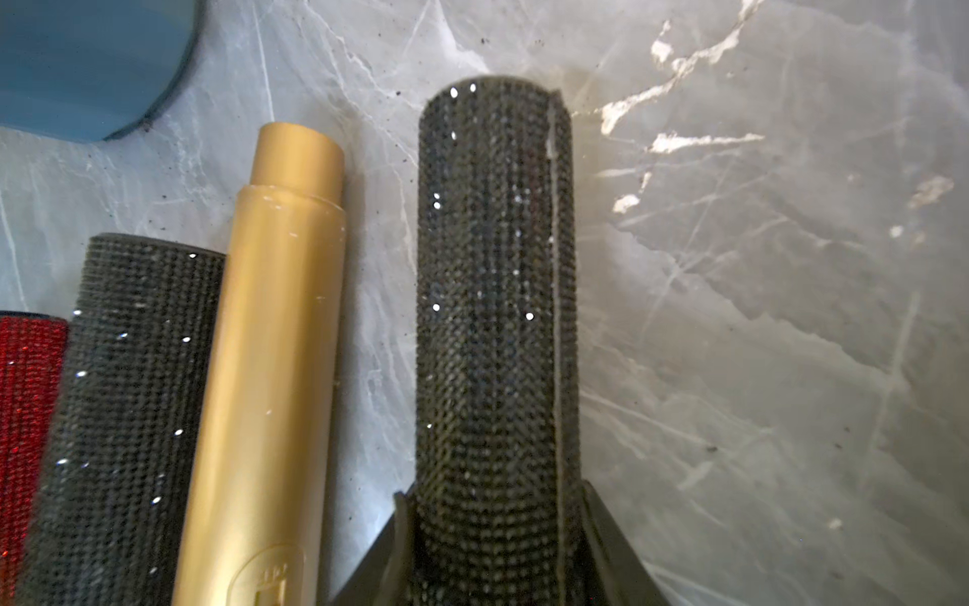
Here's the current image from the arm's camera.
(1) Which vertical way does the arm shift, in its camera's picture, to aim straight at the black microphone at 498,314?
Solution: up
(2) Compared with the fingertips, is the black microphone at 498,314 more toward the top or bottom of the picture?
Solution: top
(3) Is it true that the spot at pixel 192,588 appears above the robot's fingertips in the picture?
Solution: no
